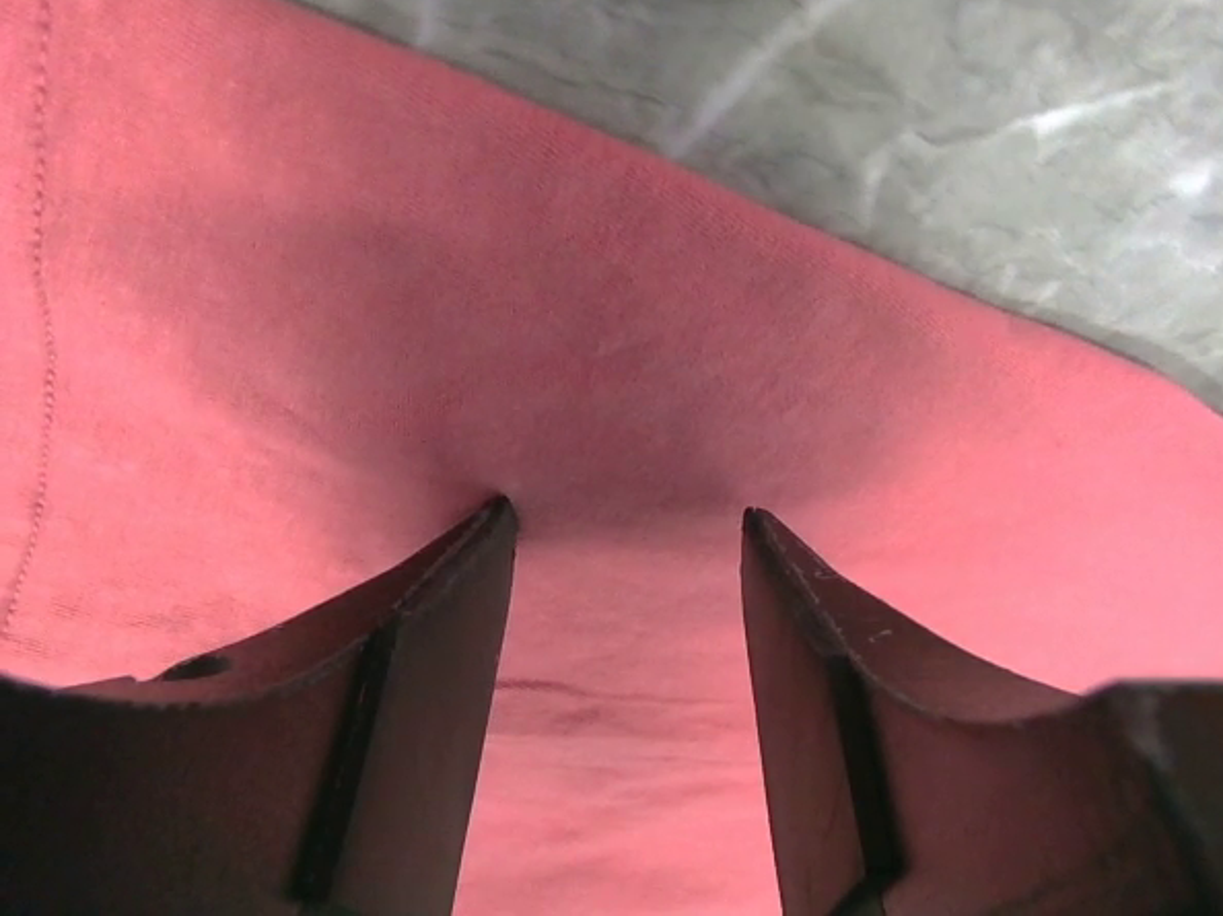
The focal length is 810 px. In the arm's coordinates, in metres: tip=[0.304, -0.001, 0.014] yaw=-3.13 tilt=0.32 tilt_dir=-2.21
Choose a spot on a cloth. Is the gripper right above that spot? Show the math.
Cloth: at (332, 293)
Going straight down, the gripper lands at: (619, 503)
Error right in the image ≈ -0.041 m
Error up in the image ≈ 0.048 m
Image right, in the arm's axes = (cos(yaw), sin(yaw)) = (cos(-3.13), sin(-3.13)) = (-1.000, -0.012)
Image up, in the arm's axes = (-sin(yaw), cos(yaw)) = (0.012, -1.000)
Move = error right × image right + error up × image up = -0.041 × (-1.000, -0.012) + 0.048 × (0.012, -1.000) = (0.042, -0.048) m
New position = tip + move = (0.304, -0.001) + (0.042, -0.048) = (0.346, -0.049) m
Length of the move = √(0.042² + (-0.048)²) = 0.064 m
Lined up (within 0.02 m)? 0.064 ≥ 0.02, so no
